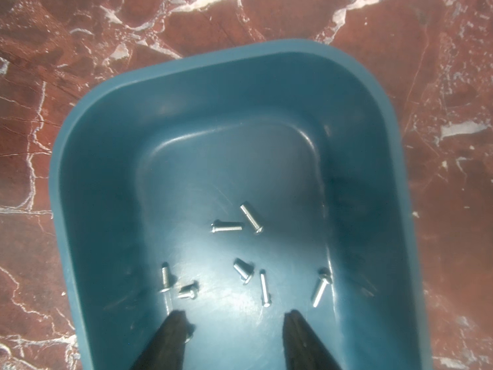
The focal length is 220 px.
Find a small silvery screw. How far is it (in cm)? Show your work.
Position in the image: (244, 206)
Edges: (243, 203), (260, 232)
Apparent span = sqrt((260 - 243)**2 + (232 - 203)**2) = 34 px
Physical span ~ 2.4 cm
Depth = focal length * physical span / apparent span = 220 * 2.4 / 34 = 15.5 cm
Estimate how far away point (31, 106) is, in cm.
17.1
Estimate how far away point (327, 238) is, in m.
0.165
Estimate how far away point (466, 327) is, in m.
0.172
